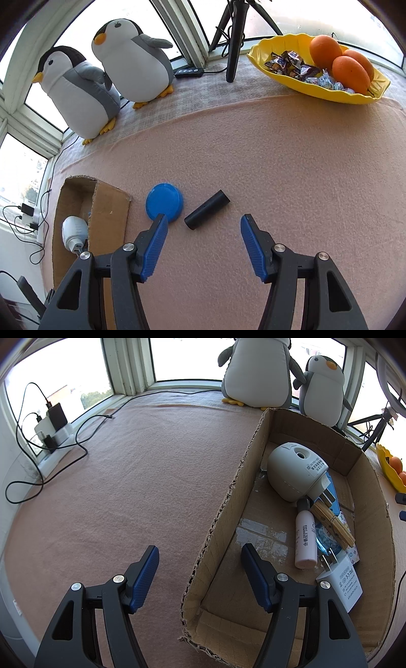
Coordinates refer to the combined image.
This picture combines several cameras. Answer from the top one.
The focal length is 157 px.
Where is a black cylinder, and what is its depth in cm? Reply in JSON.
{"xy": [206, 210], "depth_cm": 15.8}
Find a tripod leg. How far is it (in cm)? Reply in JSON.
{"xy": [234, 48], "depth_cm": 19.1}
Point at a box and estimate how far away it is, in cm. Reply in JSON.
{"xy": [108, 215], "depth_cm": 16.9}
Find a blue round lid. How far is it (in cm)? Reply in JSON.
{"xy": [164, 202], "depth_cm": 17.9}
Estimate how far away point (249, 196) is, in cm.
16.2
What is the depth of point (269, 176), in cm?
16.2
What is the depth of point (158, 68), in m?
0.24
